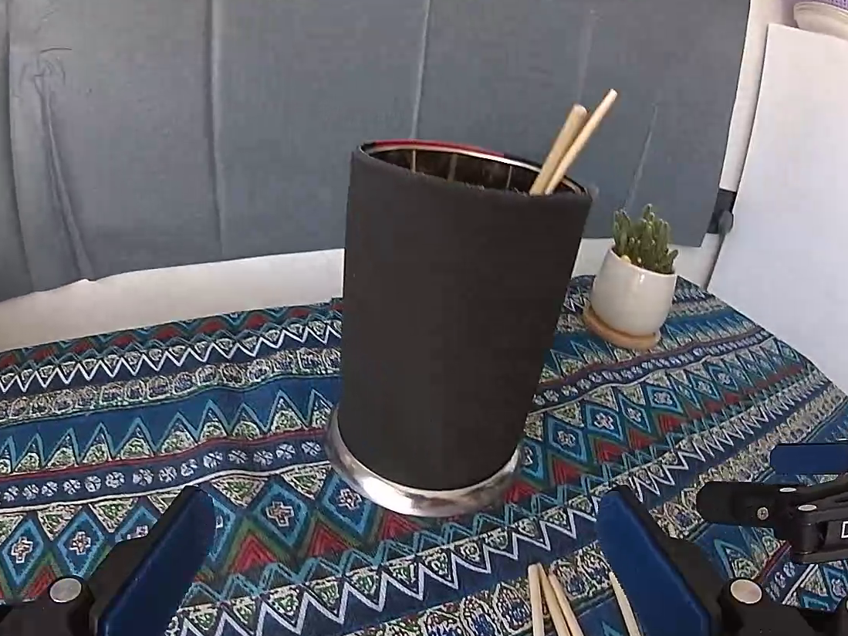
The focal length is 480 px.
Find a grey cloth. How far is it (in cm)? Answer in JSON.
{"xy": [251, 48], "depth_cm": 34.0}
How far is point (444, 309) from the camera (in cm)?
18.1
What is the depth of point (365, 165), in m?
0.17
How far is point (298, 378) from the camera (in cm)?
31.4
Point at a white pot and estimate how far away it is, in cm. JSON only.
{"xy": [635, 287], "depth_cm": 38.1}
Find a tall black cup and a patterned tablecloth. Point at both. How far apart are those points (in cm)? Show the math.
Tall black cup: pixel (452, 318), depth ≈ 18.2 cm
Patterned tablecloth: pixel (97, 441), depth ≈ 24.2 cm
Gap across the image ≈ 21.4 cm
Depth gap = 24.2 − 18.2 = 6.0 cm
Total distance = √(gap across the image² + depth gap²) = √(21.4² + 6.0²) = 22.2 cm
